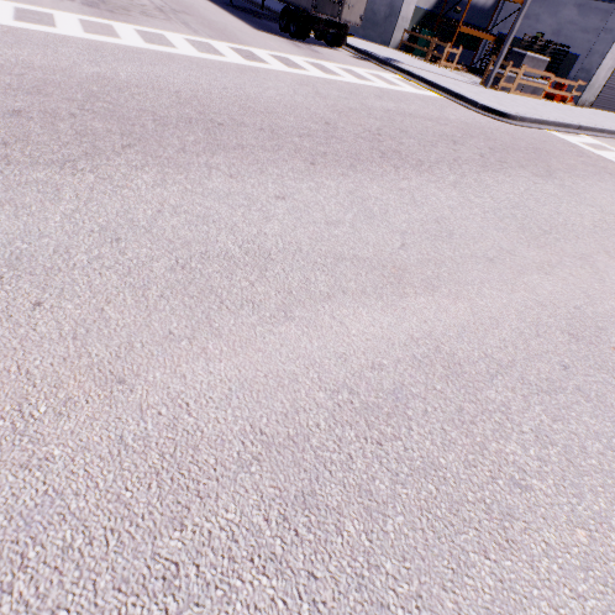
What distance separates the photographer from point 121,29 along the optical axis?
10378mm

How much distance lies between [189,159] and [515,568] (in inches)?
206

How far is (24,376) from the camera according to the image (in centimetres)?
239

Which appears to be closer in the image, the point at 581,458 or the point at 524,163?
the point at 581,458

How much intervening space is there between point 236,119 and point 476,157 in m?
5.55

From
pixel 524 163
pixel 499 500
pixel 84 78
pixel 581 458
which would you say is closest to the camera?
pixel 499 500

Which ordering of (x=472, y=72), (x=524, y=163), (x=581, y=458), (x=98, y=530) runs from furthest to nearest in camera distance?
(x=472, y=72), (x=524, y=163), (x=581, y=458), (x=98, y=530)

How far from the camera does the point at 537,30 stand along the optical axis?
23078mm

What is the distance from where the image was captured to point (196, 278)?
343cm

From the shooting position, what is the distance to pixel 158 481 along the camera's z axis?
2.16m

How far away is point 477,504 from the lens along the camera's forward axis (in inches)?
99.1

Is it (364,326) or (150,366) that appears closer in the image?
(150,366)

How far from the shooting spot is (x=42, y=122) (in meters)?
4.94

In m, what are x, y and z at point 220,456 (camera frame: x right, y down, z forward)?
(-0.50, 0.84, 2.34)

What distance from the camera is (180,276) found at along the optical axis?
340 cm

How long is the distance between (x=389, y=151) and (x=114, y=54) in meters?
6.35

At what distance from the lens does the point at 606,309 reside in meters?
4.84

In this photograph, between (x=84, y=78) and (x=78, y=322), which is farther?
(x=84, y=78)

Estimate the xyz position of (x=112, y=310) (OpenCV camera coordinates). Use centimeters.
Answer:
(-144, 1, 293)

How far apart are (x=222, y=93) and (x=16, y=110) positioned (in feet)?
13.3

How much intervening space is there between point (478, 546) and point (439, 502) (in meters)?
0.28

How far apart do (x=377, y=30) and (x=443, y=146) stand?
20.1m

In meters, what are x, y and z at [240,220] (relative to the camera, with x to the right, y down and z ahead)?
(-0.75, -0.98, 4.32)
